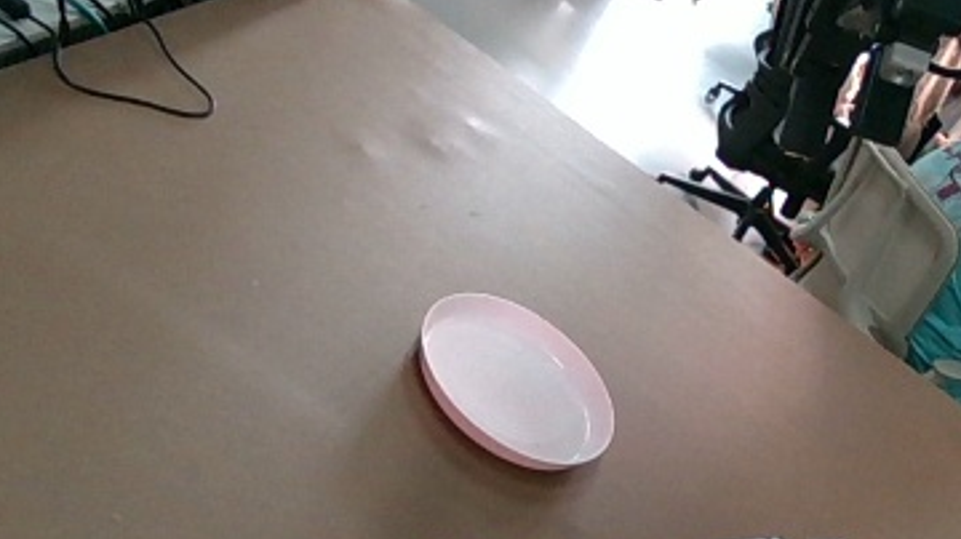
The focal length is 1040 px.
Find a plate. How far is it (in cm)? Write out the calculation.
Location: (513, 382)
Edges: (431, 312), (597, 454)
Size in the image = sqrt((597 - 431)**2 + (454 - 312)**2) = 218 px
Actual size ~ 18.1 cm
Distance = focal length * actual size / size in the image = 1040 * 18.1 / 218 = 86.3 cm
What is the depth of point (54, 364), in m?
0.613
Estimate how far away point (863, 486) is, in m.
1.124
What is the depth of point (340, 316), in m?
0.808
